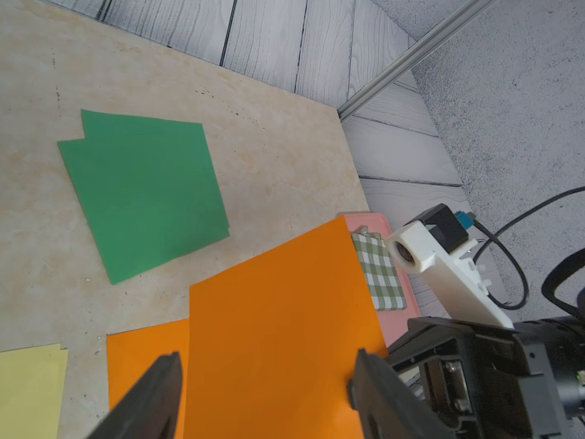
Q: With the gripper opened to 20 inches, will the green sheet located at (141, 171) fit between the fingers?
A: yes
Q: Which one is less deep in the scene, the green sheet located at (141, 171) or the pink tray located at (357, 219)?
A: the green sheet
Q: How far do you reckon the pink tray located at (357, 219) is from the green sheet located at (141, 171)? [inches] Don't use digits.
A: twenty inches
